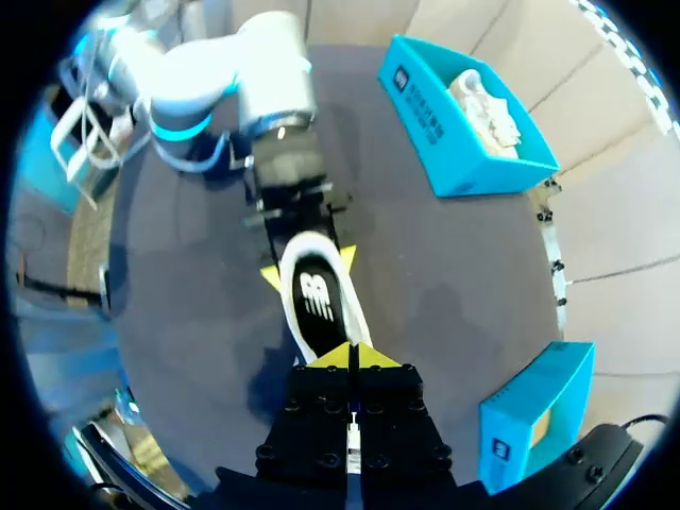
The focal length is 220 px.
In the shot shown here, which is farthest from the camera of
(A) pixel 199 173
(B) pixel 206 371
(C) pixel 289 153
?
(A) pixel 199 173

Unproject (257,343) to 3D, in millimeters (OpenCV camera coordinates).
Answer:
(-134, 113, 273)

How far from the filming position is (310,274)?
262 mm

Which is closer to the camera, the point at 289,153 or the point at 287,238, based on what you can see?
the point at 289,153

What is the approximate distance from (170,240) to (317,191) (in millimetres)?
260

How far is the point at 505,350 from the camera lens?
1.155 feet

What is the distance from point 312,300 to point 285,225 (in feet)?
0.395

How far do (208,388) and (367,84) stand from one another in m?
0.676

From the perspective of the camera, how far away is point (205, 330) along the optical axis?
0.259 m

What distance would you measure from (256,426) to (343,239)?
30.8 cm

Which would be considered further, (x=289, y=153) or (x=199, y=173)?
(x=199, y=173)

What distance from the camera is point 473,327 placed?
344 millimetres

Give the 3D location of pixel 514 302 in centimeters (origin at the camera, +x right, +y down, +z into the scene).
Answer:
(33.2, 8.5, 37.4)

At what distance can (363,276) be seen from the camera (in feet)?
1.052

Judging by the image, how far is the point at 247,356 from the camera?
0.875 ft

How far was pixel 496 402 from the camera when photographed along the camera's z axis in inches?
11.85

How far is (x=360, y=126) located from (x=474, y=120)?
0.261m

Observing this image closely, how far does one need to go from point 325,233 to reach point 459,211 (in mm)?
249

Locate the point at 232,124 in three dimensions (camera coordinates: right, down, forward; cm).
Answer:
(-23.6, -26.3, 32.3)

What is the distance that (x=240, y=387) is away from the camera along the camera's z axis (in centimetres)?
25.5

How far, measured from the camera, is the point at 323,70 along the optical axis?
0.395m

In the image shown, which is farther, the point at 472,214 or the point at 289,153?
the point at 472,214

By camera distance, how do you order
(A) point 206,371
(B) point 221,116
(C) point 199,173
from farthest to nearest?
(B) point 221,116 → (C) point 199,173 → (A) point 206,371
